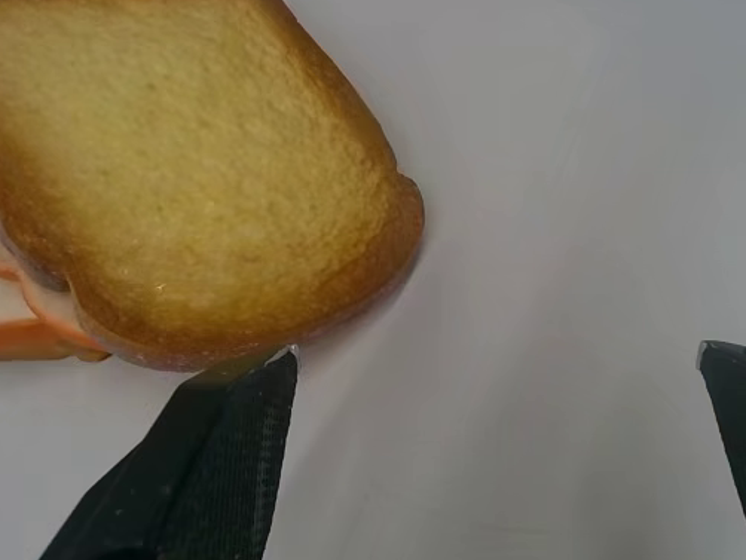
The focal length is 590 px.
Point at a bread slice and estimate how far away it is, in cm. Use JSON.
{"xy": [182, 162], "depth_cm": 15.2}
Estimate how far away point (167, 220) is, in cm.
14.4
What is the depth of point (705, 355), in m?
0.102
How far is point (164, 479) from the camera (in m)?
0.061
